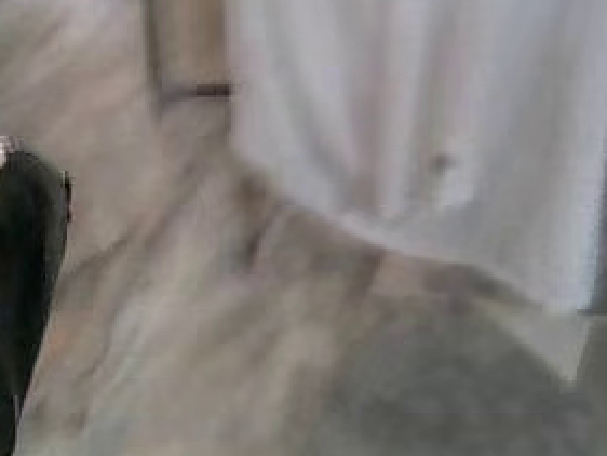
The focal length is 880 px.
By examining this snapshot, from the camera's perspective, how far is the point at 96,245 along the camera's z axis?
1.090m

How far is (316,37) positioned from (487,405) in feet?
1.387

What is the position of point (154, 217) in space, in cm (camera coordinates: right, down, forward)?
(-19.4, -1.6, 112.3)

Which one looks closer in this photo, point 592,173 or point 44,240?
point 44,240

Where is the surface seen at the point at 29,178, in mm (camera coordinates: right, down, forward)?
(-28, -5, 88)

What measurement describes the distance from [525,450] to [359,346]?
7.91 inches

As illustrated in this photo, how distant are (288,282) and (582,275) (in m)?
0.358

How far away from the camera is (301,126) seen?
2.790 ft

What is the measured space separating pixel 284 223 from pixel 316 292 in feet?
0.393

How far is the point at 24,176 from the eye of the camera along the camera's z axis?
0.287 ft

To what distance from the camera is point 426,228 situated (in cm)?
82.7

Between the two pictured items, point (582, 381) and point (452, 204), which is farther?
point (582, 381)

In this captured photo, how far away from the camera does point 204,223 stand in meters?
1.110

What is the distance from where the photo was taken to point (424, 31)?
27.07 inches

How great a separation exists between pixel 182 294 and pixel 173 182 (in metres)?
0.198

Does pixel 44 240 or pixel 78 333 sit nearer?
pixel 44 240

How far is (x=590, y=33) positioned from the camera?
641mm

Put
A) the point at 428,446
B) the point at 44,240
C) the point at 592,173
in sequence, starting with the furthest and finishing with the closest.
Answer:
the point at 428,446 > the point at 592,173 > the point at 44,240

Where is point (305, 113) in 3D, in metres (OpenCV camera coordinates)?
(0.001, -0.112, 0.837)

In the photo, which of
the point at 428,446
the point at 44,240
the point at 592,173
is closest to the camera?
the point at 44,240

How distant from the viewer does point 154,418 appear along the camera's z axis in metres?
0.922

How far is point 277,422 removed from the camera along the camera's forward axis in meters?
0.915

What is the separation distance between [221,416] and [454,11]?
0.488m
